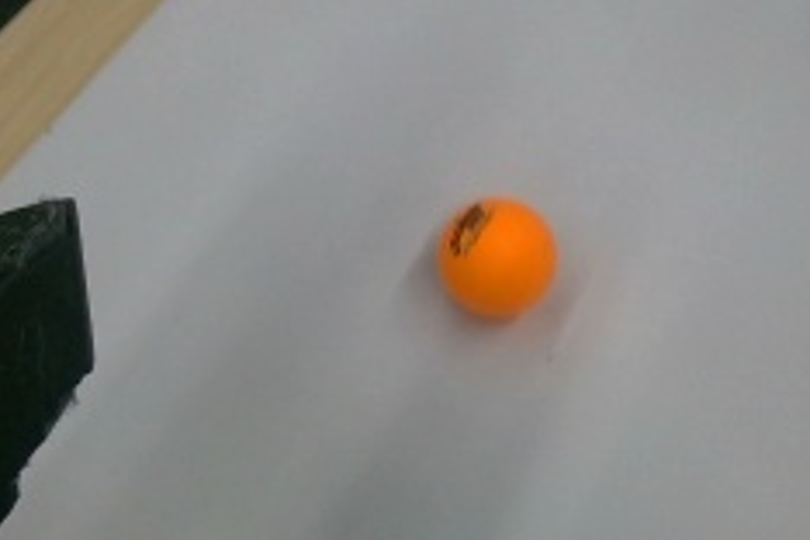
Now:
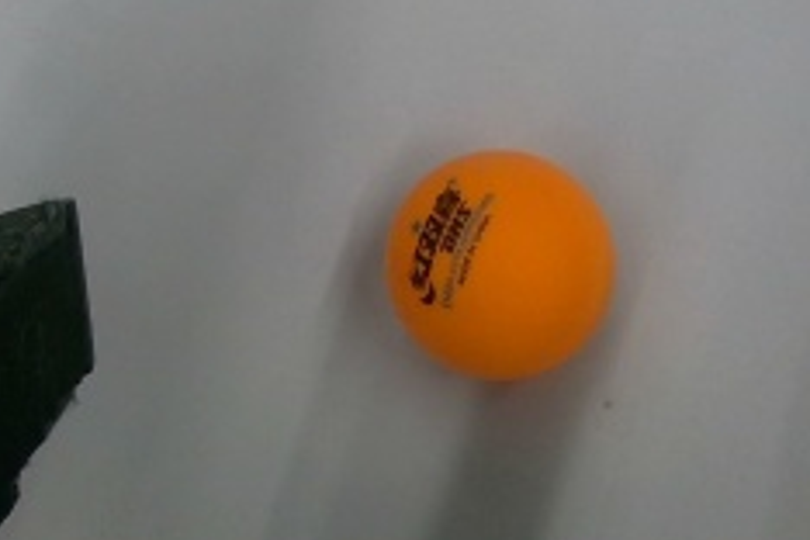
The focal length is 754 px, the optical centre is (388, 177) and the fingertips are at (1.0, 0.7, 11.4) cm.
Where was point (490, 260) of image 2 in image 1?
[489, 237]
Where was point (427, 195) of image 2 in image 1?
[465, 209]
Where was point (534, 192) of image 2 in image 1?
[518, 213]
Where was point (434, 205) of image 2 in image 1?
[467, 211]
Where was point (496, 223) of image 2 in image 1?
[494, 222]
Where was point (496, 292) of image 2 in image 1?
[490, 252]
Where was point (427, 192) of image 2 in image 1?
[465, 207]
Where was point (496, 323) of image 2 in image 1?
[487, 268]
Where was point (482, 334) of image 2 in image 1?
[480, 274]
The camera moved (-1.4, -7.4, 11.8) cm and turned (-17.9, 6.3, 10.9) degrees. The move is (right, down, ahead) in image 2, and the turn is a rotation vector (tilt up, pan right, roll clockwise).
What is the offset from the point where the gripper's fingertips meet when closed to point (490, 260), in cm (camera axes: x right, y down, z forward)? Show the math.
Match in image 1: (489, 237)
Lens distortion: small
With the camera's turn undone = (489, 237) rotated by (17.9, -6.3, -10.9) degrees = (394, -13)
Disparity in y = -13 − 260 = -273 px
Pixels from centre = -13 − 177 = -190 px
Depth = (focal length × move down − pixels from centre × move ahead) ÷ disparity = (754 × (-7.4) − (-190) × 11.8) ÷ (-273) = (-5579.6 − (-2242)) ÷ (-273) = -3337.6 ÷ (-273) = 12.2 cm
Right of the camera = (x − centre x) × depth ÷ focal length = (490 − 388) × 12.2 ÷ 754 = 1.7 cm
Down from the camera = (y − centre y) × depth ÷ focal length = (260 − 177) × 12.2 ÷ 754 = 1.3 cm
From the fingertips = (right, down, depth) − fingertips = (1.7, 1.3, 12.2) − (1.0, 0.7, 11.4) = (0.7, 0.6, 0.8) cm
Would the fingertips close on that exact spot? maybe
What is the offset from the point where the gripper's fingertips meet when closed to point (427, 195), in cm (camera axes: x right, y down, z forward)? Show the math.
Match in image 1: (465, 209)
Lens distortion: small
With the camera's turn undone = (465, 209) rotated by (17.9, -6.3, -10.9) degrees = (365, -38)
Disparity in y = -38 − 195 = -233 px
Pixels from centre = -38 − 177 = -215 px
Depth = (focal length × move down − pixels from centre × move ahead) ÷ disparity = (754 × (-7.4) − (-215) × 11.8) ÷ (-233) = (-5579.6 − (-2537)) ÷ (-233) = -3042.6 ÷ (-233) = 13.1 cm
Right of the camera = (x − centre x) × depth ÷ focal length = (427 − 388) × 13.1 ÷ 754 = 0.7 cm
Down from the camera = (y − centre y) × depth ÷ focal length = (195 − 177) × 13.1 ÷ 754 = 0.3 cm
From the fingertips = (right, down, depth) − fingertips = (0.7, 0.3, 13.1) − (1.0, 0.7, 11.4) = (-0.3, -0.4, 1.7) cm
Would the fingertips close on that exact spot? no
